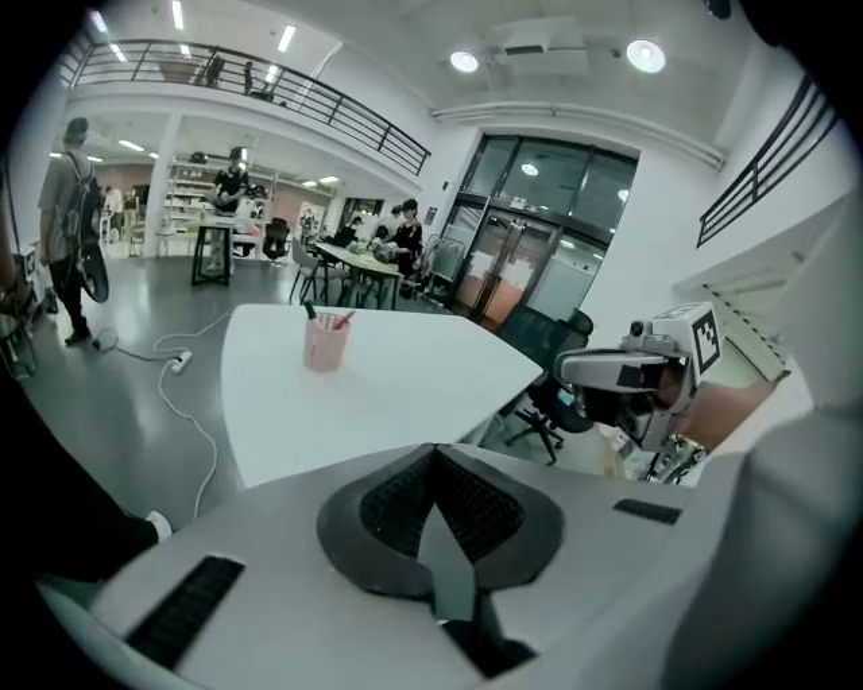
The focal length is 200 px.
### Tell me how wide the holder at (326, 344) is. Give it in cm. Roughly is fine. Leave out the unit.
8

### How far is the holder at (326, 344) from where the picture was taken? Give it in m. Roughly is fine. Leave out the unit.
0.37

